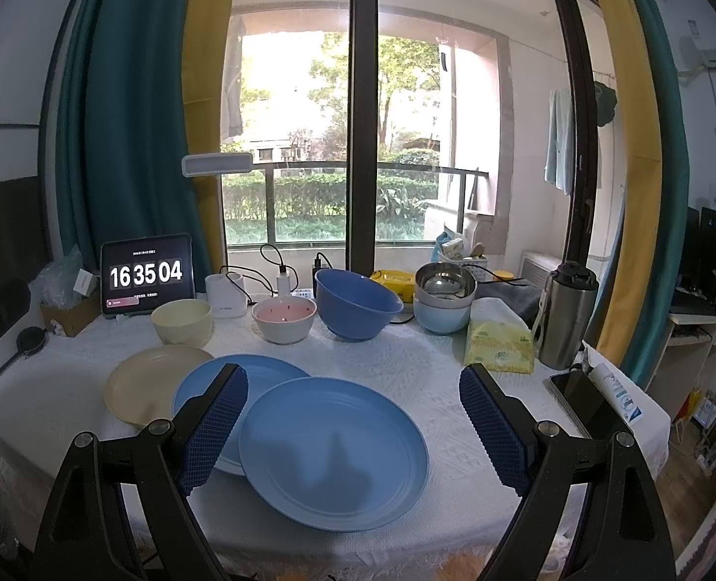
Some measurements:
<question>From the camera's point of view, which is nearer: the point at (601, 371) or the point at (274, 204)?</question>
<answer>point at (601, 371)</answer>
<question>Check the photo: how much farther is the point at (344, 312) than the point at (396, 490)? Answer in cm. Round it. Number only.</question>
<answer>23</answer>
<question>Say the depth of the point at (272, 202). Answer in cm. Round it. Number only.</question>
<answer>206</answer>
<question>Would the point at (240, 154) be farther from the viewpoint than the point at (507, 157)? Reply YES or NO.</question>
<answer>NO</answer>
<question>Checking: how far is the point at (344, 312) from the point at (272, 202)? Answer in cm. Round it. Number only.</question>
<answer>182</answer>
